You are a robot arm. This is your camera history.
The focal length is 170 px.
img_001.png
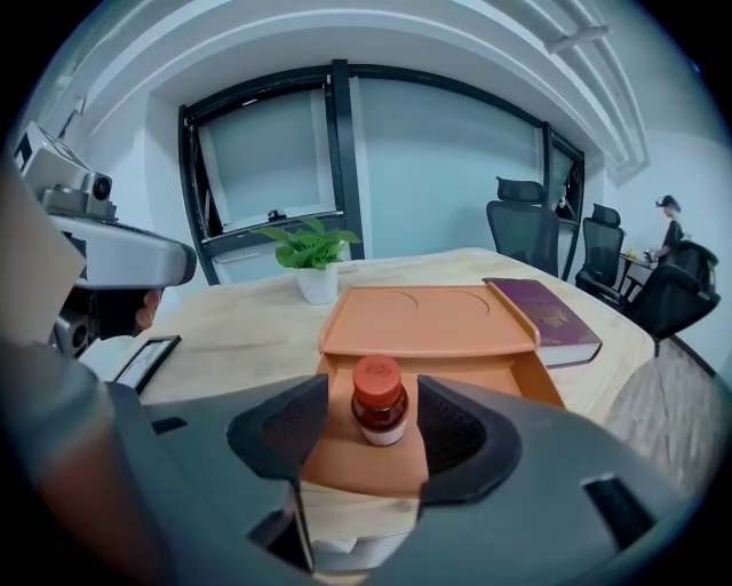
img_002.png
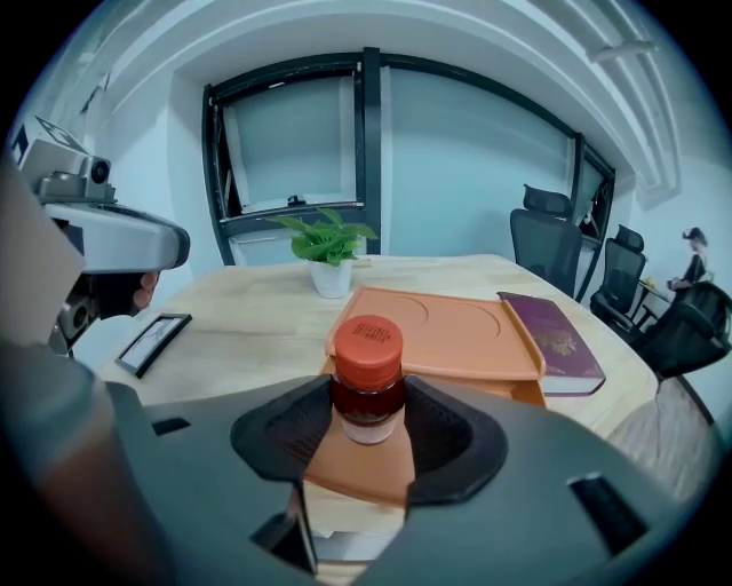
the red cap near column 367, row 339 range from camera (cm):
9
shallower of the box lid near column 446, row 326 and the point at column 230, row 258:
box lid near column 446, row 326
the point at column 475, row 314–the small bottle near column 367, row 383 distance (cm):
21
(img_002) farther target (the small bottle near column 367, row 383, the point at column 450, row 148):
point at column 450, row 148
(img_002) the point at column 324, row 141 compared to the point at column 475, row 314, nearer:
point at column 475, row 314
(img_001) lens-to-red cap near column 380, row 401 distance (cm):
9
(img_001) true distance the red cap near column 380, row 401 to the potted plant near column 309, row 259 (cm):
31
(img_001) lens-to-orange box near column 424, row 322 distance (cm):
20
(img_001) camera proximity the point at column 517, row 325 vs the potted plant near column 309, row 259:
point at column 517, row 325
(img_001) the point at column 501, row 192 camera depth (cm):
74
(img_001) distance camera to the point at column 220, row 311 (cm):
41
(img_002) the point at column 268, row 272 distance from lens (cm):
56
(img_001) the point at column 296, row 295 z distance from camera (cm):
46
